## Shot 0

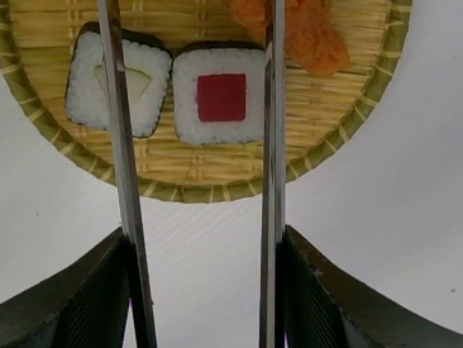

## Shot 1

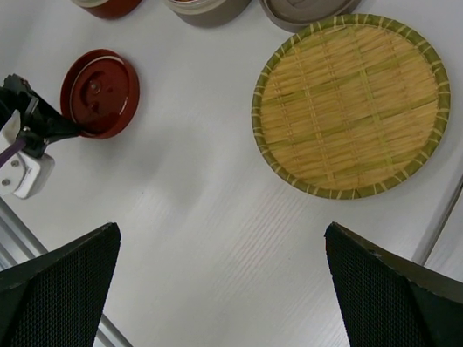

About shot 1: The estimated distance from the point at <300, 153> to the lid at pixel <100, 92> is 27.9 cm.
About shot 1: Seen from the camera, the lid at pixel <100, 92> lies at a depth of 45.1 cm.
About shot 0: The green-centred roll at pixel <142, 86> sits 20.7 cm from the camera.
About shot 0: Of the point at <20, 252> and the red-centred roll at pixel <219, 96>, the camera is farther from the point at <20, 252>.
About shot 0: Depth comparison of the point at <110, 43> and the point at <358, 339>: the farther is the point at <110, 43>.
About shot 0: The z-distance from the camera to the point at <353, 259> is 30.4 cm.
